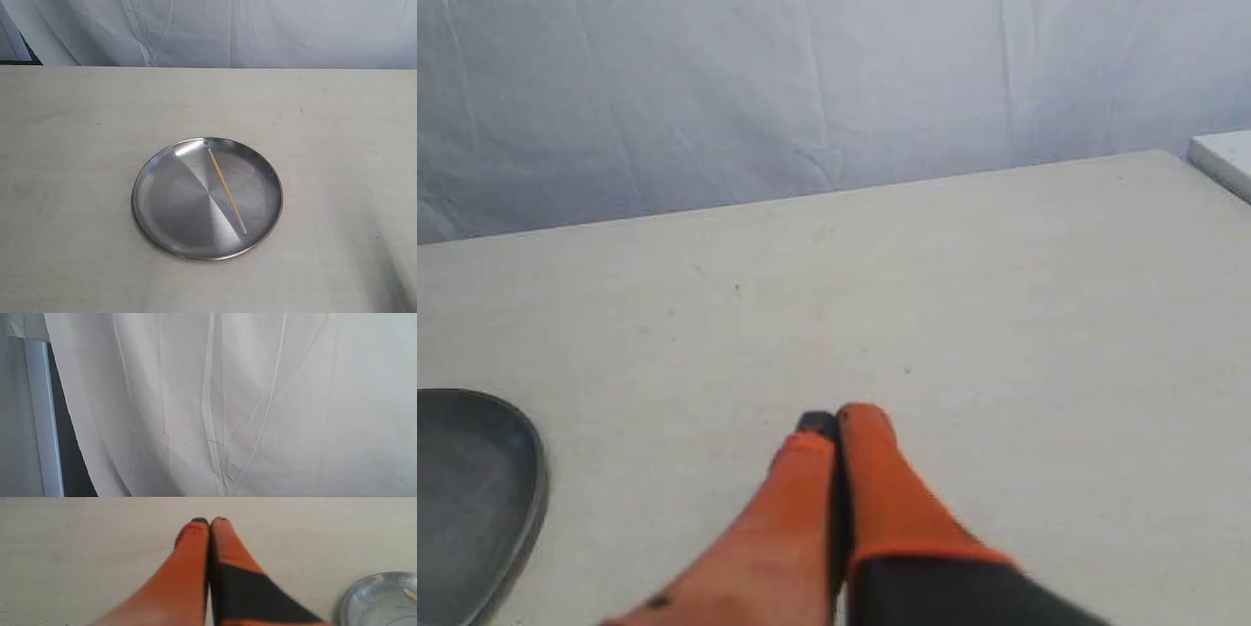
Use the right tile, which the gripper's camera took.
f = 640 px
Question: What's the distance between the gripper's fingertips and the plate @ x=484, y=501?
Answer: About 30.6 centimeters.

